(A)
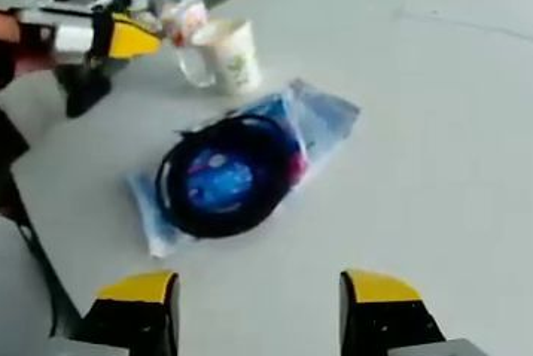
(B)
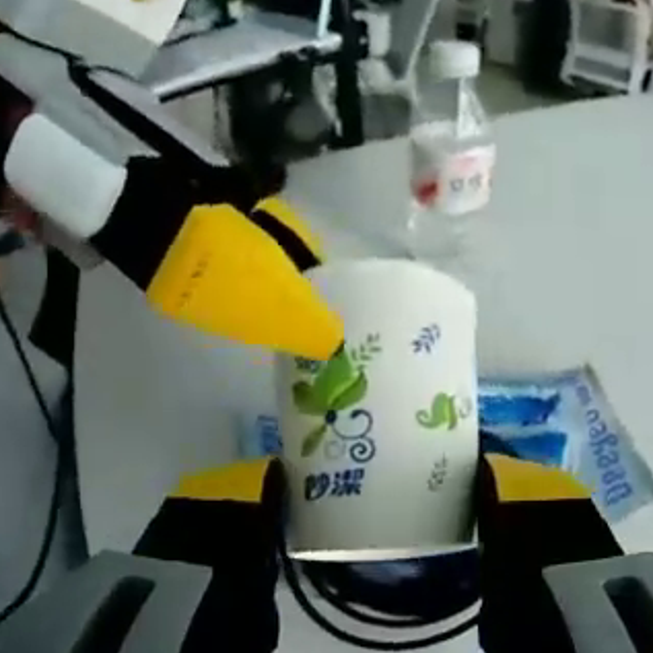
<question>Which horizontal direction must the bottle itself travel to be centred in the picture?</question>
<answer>left</answer>
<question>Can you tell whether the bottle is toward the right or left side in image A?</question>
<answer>left</answer>
